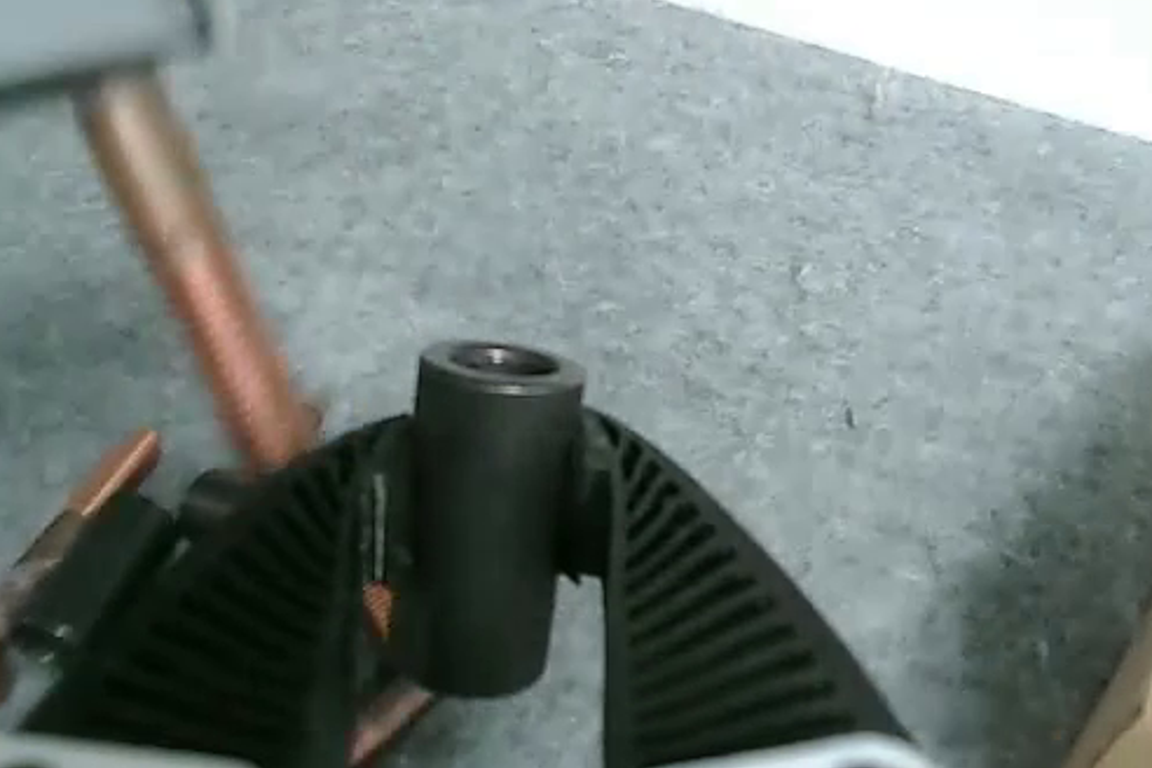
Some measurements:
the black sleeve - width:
0.018 metres
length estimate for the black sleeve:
0.040 metres
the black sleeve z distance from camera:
0.117 metres
